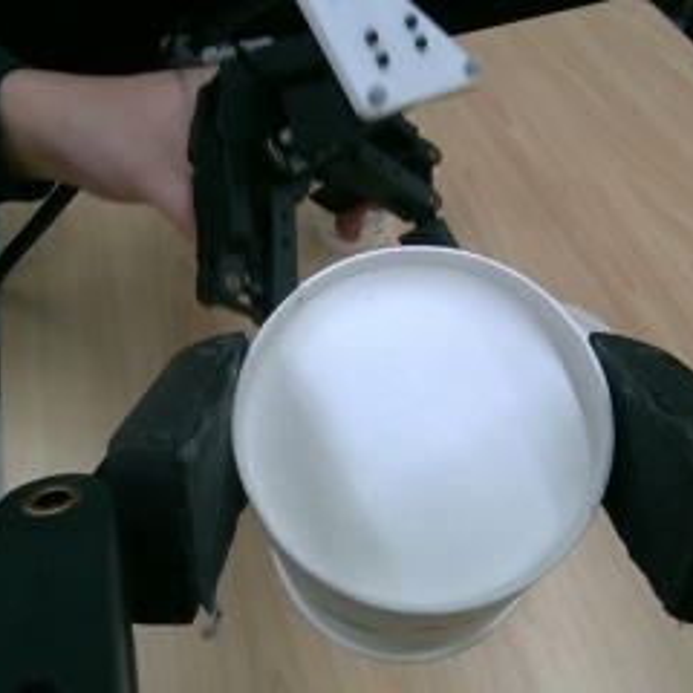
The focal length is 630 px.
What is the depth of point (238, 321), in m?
0.413
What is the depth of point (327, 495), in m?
0.082
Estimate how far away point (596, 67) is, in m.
0.537
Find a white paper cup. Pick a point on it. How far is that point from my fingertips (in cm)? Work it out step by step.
Where the fingertips would meet: at (414, 382), depth ≈ 11.2 cm
White paper cup: at (423, 425), depth ≈ 8.5 cm
Ahead = object depth - fingertip depth = 8.5 - 11.2 = -2.7 cm
Right of the fingertips ≈ -0.1 cm
Down from the fingertips ≈ 0.4 cm
Straight-line distance = √(ahead² + right² + down²) = √((-2.7)² + (-0.1)² + 0.4²) = 2.7 cm
